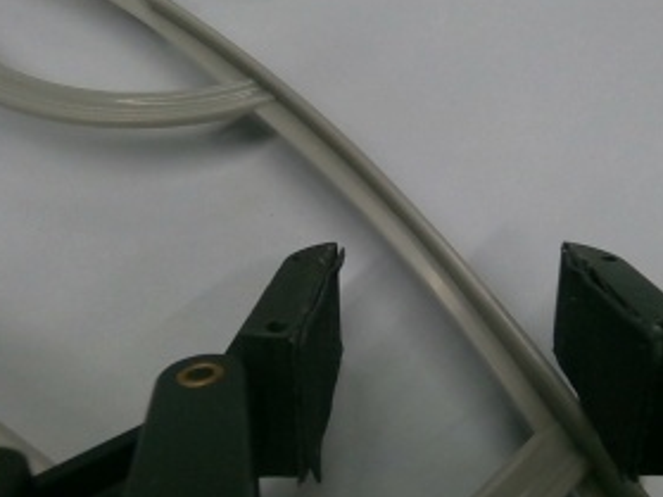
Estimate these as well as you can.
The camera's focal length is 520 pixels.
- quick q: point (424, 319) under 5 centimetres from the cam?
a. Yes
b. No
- b
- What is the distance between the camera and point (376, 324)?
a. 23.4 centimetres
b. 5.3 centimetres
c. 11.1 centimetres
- c
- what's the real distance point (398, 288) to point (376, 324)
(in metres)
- 0.009 metres
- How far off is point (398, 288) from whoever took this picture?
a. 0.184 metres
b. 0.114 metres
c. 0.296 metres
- b
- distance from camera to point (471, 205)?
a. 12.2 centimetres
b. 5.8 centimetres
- a
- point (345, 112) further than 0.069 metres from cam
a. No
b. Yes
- b
